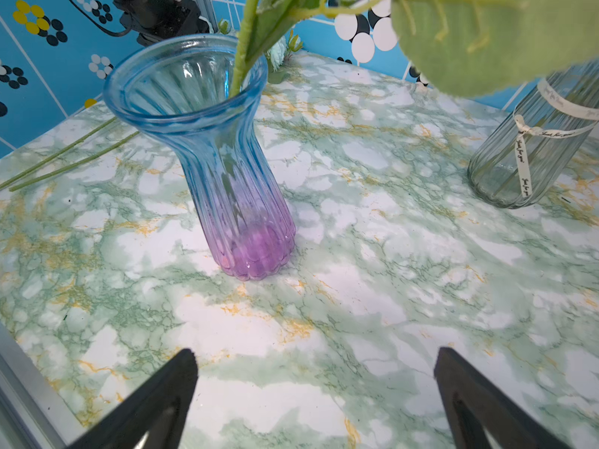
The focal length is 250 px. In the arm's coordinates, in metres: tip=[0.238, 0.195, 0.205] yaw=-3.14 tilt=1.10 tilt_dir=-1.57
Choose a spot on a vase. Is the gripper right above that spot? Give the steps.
Vase: at (166, 91)
Spot straight below the gripper: (309, 396)
Offset right in the image: about -0.111 m
Offset up in the image: about 0.168 m
Image right, in the arm's axes = (cos(yaw), sin(yaw)) = (cos(-3.14), sin(-3.14)) = (-1.000, -0.002)
Image up, in the arm's axes = (-sin(yaw), cos(yaw)) = (0.002, -1.000)
Move = offset right * image right + offset up * image up = -0.111 * (-1.000, -0.002) + 0.168 * (0.002, -1.000) = (0.111, -0.168) m
Target = tip + move = (0.238, 0.195) + (0.111, -0.168) = (0.349, 0.027) m
Distance to move = sqrt(0.111^2 + (-0.168)^2) = 0.201 m
Lined up (within 0.02 m)? 0.201 >= 0.02, so no
